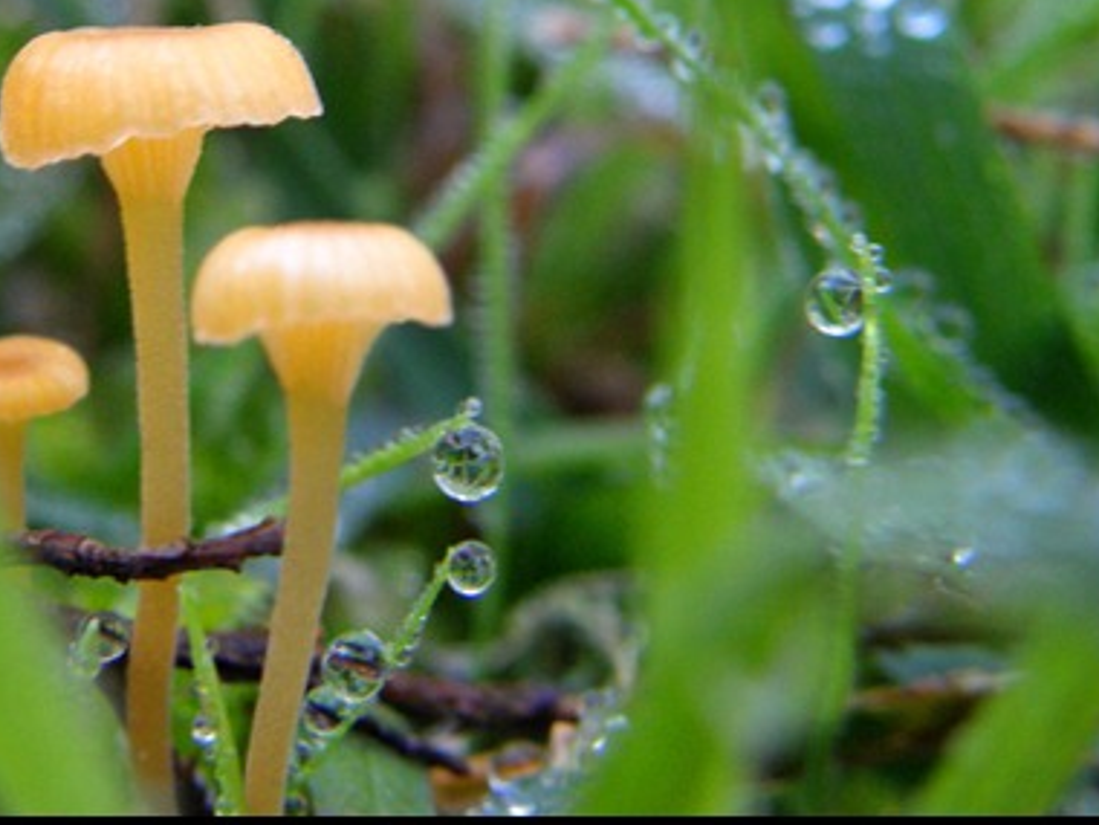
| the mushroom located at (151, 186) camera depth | 0.078 metres |
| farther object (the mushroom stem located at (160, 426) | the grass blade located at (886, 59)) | the grass blade |
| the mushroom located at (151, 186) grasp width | 0.009 metres |
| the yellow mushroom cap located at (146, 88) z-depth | 0.074 metres |
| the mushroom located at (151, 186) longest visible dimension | 0.023 metres |
